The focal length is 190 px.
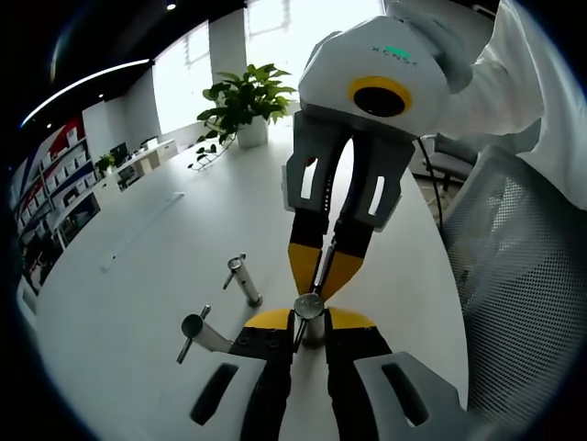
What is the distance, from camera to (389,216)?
0.393 feet

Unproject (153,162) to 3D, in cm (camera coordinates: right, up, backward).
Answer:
(-245.0, 99.6, -229.2)

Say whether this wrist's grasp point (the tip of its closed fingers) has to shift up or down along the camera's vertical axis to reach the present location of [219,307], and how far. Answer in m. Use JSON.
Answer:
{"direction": "down", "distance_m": 0.034}

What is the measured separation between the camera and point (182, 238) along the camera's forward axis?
0.289 meters

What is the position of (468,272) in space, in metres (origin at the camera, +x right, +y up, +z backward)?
(0.216, -0.064, -0.185)

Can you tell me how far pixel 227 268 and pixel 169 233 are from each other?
0.587 feet

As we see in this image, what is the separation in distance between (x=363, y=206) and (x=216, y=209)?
319 millimetres

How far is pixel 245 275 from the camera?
16.0cm

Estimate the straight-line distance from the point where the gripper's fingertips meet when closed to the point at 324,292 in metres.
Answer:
0.019

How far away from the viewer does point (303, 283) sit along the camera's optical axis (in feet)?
0.422

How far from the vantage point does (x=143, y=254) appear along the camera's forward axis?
0.261m

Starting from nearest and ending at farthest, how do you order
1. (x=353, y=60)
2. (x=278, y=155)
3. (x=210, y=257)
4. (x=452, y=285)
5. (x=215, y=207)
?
1. (x=353, y=60)
2. (x=452, y=285)
3. (x=210, y=257)
4. (x=215, y=207)
5. (x=278, y=155)

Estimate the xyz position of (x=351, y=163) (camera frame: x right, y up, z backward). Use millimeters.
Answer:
(121, 158, -483)

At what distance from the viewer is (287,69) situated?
5.953ft

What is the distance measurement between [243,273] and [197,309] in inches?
3.68

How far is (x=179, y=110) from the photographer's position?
2.501m

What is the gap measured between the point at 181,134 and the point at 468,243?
393.1 cm

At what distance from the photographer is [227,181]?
464 mm

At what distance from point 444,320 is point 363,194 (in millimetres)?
162

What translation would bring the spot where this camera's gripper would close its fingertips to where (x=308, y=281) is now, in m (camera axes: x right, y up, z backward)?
(-0.002, 0.020, -0.012)

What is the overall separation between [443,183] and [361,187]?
2023mm

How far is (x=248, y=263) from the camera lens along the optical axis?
238mm

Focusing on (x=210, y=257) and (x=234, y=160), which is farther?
(x=234, y=160)

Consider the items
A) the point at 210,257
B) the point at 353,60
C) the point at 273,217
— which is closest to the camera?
the point at 353,60

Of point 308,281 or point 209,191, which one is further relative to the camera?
point 209,191

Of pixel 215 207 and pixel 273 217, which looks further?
pixel 215 207

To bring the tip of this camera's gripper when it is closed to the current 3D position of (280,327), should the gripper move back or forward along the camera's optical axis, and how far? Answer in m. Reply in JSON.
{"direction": "back", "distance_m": 0.031}
